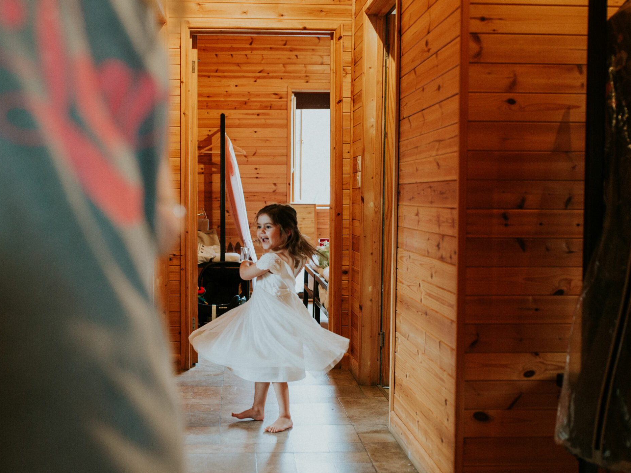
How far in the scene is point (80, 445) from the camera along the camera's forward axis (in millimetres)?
460

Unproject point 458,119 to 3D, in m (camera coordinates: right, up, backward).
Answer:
(0.46, 0.38, -1.80)

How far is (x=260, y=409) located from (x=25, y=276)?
2.48 metres

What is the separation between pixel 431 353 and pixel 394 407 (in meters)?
0.60

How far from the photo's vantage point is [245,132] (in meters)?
6.70

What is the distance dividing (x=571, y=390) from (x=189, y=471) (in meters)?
1.48

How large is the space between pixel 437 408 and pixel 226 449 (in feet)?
3.15

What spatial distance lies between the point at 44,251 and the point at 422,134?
1.89m

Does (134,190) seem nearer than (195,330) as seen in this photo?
Yes

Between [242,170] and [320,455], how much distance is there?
4.81 metres

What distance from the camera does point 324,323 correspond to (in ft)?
16.5

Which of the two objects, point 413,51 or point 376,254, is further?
point 376,254

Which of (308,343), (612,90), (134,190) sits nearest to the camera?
(134,190)

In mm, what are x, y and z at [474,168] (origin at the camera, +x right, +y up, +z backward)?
(512, 221, -1818)

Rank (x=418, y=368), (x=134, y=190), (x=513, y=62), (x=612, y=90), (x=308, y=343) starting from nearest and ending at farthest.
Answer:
(x=134, y=190) → (x=612, y=90) → (x=513, y=62) → (x=418, y=368) → (x=308, y=343)

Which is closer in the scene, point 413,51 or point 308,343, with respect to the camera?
point 413,51

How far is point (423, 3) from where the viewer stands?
85.4 inches

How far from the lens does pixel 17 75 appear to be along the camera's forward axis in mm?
446

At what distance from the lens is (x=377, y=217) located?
127 inches

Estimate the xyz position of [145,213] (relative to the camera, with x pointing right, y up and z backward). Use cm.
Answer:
(-15, 2, -48)

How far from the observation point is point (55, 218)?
45cm

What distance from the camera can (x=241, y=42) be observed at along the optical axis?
6.52m

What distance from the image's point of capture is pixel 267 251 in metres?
2.95
